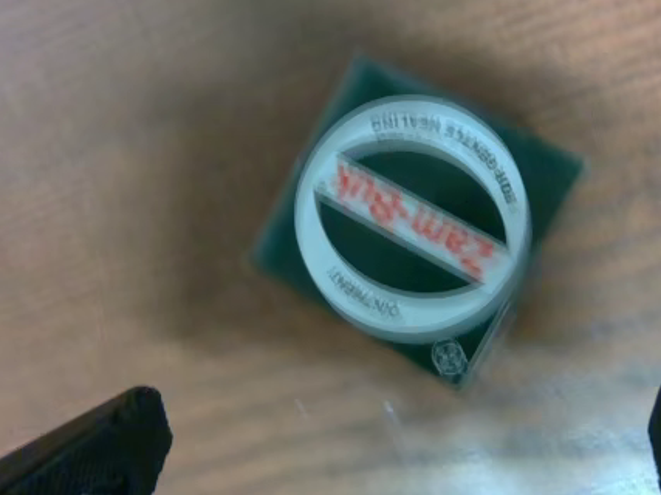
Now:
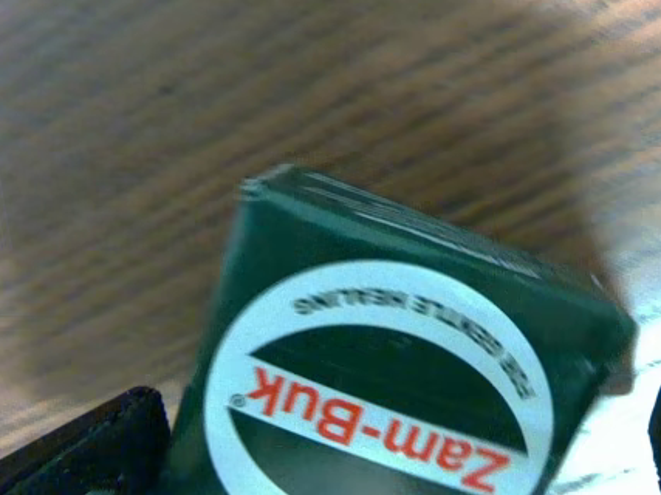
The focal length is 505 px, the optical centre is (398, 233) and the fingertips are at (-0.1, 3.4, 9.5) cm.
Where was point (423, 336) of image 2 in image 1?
[447, 151]
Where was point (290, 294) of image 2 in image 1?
[369, 118]
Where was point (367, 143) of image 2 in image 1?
[427, 60]
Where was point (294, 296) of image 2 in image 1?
[371, 119]
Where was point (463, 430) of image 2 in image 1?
[464, 220]
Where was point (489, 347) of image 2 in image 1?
[489, 163]
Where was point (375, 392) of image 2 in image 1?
[410, 185]
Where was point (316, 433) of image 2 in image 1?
[369, 214]
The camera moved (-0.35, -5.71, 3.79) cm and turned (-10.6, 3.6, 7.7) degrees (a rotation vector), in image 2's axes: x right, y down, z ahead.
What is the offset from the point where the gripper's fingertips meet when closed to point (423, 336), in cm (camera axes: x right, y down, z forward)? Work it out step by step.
In image 1: (447, 151)
Lens distortion: small
With the camera's turn undone = (447, 151) rotated by (10.6, -3.6, -7.7) degrees = (398, 48)
Disparity in y = 48 - 336 = -288 px
Pixels from centre = 48 - 233 = -185 px
Depth = (focal length * move down - pixels from centre * move ahead) / disparity = (505 * (-5.71) - (-185) * 3.79) / (-288) = (-2883.55 - (-701.15)) / (-288) = -2182.4 / (-288) = 7.6 cm
Right of the camera = (x - centre x) * depth / focal length = (423 - 398) * 7.6 / 505 = 0.4 cm
Down from the camera = (y - centre y) * depth / focal length = (336 - 233) * 7.6 / 505 = 1.6 cm
Offset = (right, down, depth) - fingertips = (0.4, 1.6, 7.6) - (-0.1, 3.4, 9.5) = (0.5, -1.8, -1.9) cm
Between the fingers? no
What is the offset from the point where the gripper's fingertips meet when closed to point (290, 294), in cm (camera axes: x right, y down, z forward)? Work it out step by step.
In image 1: (369, 118)
Lens distortion: small
With the camera's turn undone = (369, 118) rotated by (10.6, -3.6, -7.7) degrees = (311, 21)
Disparity in y = 21 - 294 = -273 px
Pixels from centre = 21 - 233 = -212 px
Depth = (focal length * move down - pixels from centre * move ahead) / disparity = (505 * (-5.71) - (-212) * 3.79) / (-273) = (-2883.55 - (-803.48)) / (-273) = -2080.07 / (-273) = 7.6 cm
Right of the camera = (x - centre x) * depth / focal length = (290 - 398) * 7.6 / 505 = -1.6 cm
Down from the camera = (y - centre y) * depth / focal length = (294 - 233) * 7.6 / 505 = 0.9 cm
Offset = (right, down, depth) - fingertips = (-1.6, 0.9, 7.6) - (-0.1, 3.4, 9.5) = (-1.5, -2.5, -1.9) cm
Between the fingers? no
